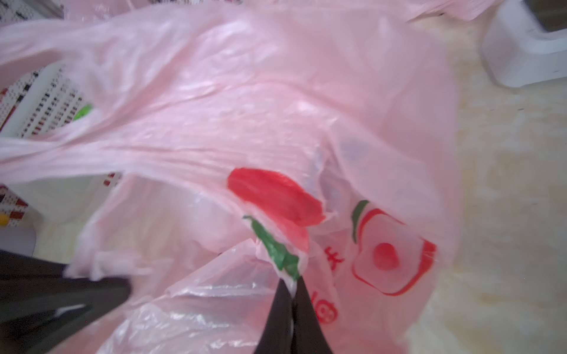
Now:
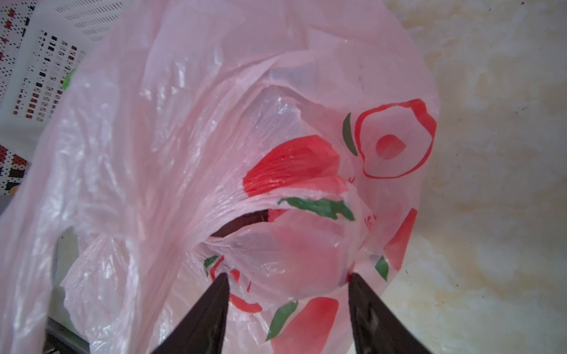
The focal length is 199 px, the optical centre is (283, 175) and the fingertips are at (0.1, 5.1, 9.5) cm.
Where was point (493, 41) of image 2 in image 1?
[498, 138]
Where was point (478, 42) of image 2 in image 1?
[485, 136]
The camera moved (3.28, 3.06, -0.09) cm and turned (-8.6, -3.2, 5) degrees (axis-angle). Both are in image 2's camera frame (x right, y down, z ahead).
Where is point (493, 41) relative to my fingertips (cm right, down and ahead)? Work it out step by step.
In image 1: (498, 138)
Lens distortion: small, but non-square pixels can throw off triangulation
Depth by eye ≈ 18.1 cm
Right of the camera ≈ 19.2 cm
Down from the camera ≈ -11.5 cm
Offset = (right, down, depth) - fingertips = (19.2, -11.5, 18.1) - (0.1, 5.1, 9.5) = (19.1, -16.6, 8.6) cm
Would closing now pinch that exact spot? no
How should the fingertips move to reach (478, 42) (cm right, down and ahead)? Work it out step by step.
In image 1: (485, 136)
Lens distortion: small, but non-square pixels can throw off triangulation
Depth by eye ≈ 18.6 cm
Right of the camera ≈ 18.3 cm
Down from the camera ≈ -11.7 cm
Offset = (right, down, depth) - fingertips = (18.3, -11.7, 18.6) - (0.1, 5.1, 9.5) = (18.2, -16.8, 9.1) cm
Would closing now pinch that exact spot? no
